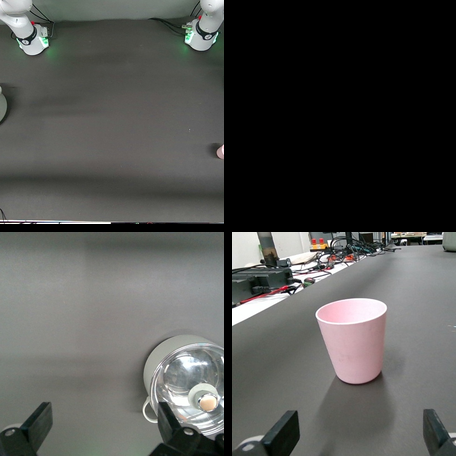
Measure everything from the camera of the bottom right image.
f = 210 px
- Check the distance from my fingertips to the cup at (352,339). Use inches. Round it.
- 3 inches.
